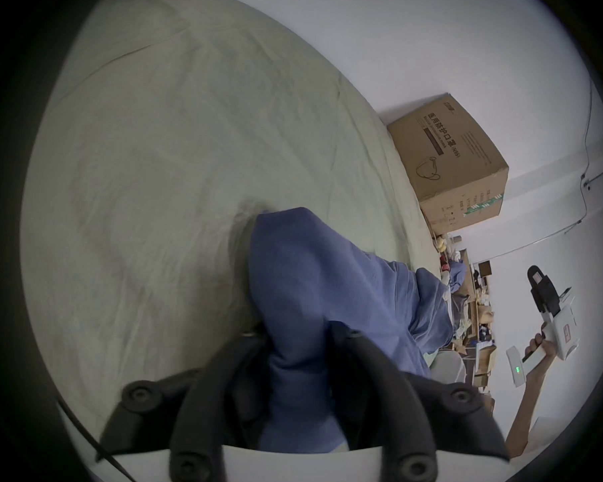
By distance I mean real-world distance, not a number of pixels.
Q: Let me check the distance from the spot at pixel <236, 302> to the spot at pixel <419, 173>. A rough figure will do.
A: The distance is about 970 millimeters.
Q: Where along the depth axis is the spot at pixel <286, 342>, counting from the camera? A rough figure will do.
A: 83 millimeters from the camera.
Q: I need the actual distance from the spot at pixel <393, 179> to the spot at pixel <209, 278>, not the on-screen one. A rough figure will do.
A: 481 millimeters or so.
Q: Estimate depth: the spot at pixel <237, 122>. A rough figure will do.
A: 120 millimeters.
Q: Estimate depth: the spot at pixel <209, 278>. A rough figure will do.
A: About 82 millimeters.
Q: Which one is farther, camera-wise: the spot at pixel <175, 105> or the spot at pixel <393, 179>?
A: The spot at pixel <393, 179>, by depth.
Q: Which is more close to camera, the spot at pixel <236, 302> or the spot at pixel <419, 173>?
A: The spot at pixel <236, 302> sits closer.
